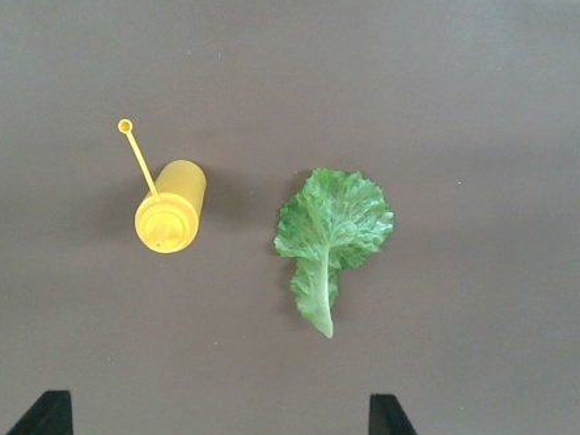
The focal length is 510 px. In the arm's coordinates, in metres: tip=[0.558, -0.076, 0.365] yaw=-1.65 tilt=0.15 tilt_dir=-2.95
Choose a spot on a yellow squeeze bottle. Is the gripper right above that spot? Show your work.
Yellow squeeze bottle: pixel (169, 208)
Where the gripper would land: (228, 186)
Gap right in the picture ≈ -0.042 m
Gap up in the picture ≈ 0.015 m, ignoring height (the point only appears below the landing spot because of the viewpoint)
Picture right, in the arm's axes = (cos(yaw), sin(yaw)) = (cos(-1.65), sin(-1.65)) = (-0.079, -0.997)
Picture up, in the arm's axes = (-sin(yaw), cos(yaw)) = (0.997, -0.079)
Move = gap right * picture right + gap up * picture up = -0.042 * (-0.079, -0.997) + 0.015 * (0.997, -0.079) = (0.018, 0.041) m
Target = tip + move = (0.558, -0.076) + (0.018, 0.041) = (0.576, -0.035) m
Length of the move = sqrt(0.018^2 + 0.041^2) = 0.045 m
Lined up (within 0.02 m)? 0.045 >= 0.02, so no
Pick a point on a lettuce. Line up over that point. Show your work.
Lettuce: pixel (338, 219)
Where the gripper would land: (228, 186)
Gap right in the picture ≈ 0.109 m
Gap up in the picture ≈ -0.032 m
Picture right, in the arm's axes = (cos(yaw), sin(yaw)) = (cos(-1.65), sin(-1.65)) = (-0.079, -0.997)
Picture up, in the arm's axes = (-sin(yaw), cos(yaw)) = (0.997, -0.079)
Move = gap right * picture right + gap up * picture up = 0.109 * (-0.079, -0.997) + (-0.032) * (0.997, -0.079) = (-0.041, -0.106) m
Target = tip + move = (0.558, -0.076) + (-0.041, -0.106) = (0.517, -0.182) m
Length of the move = sqrt((-0.041)^2 + (-0.106)^2) = 0.114 m
Lined up before the move (within 0.02 m)? 0.114 >= 0.02, so no
